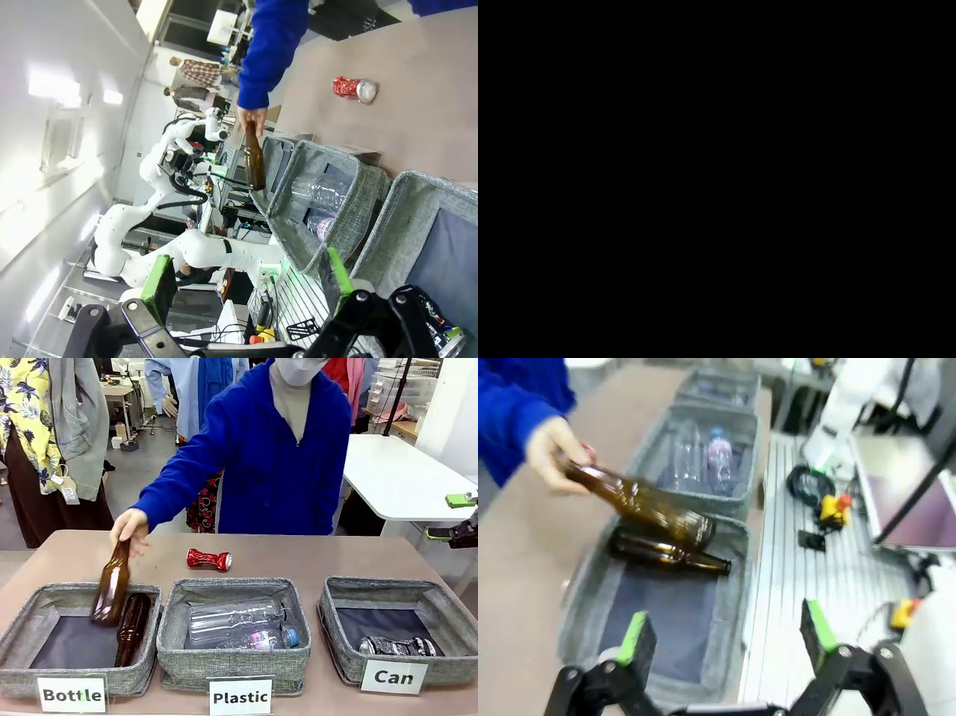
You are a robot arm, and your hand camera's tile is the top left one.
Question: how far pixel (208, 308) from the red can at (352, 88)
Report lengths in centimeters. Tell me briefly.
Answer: The Euclidean distance from pixel (208, 308) to the red can at (352, 88) measures 381.5 cm.

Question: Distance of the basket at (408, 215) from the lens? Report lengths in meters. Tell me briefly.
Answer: Measured from the camera, the basket at (408, 215) is 0.344 m away.

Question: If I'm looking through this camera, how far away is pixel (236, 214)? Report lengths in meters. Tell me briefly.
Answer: Seen from the camera, pixel (236, 214) lies at a depth of 2.610 m.

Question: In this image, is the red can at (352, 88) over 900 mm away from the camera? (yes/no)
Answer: No.

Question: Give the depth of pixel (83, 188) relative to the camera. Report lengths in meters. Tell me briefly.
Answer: The estimated depth of pixel (83, 188) from the camera is 3.598 m.

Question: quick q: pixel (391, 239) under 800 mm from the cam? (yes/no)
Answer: Yes.

